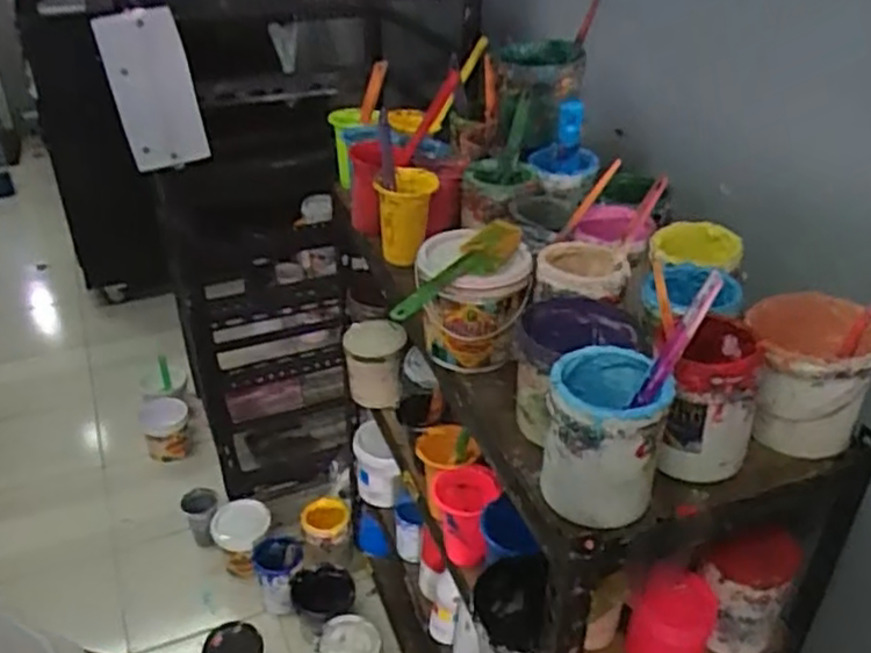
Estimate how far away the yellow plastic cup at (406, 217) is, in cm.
110.2
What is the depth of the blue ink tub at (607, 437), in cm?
71.4
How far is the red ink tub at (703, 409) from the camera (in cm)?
76.3
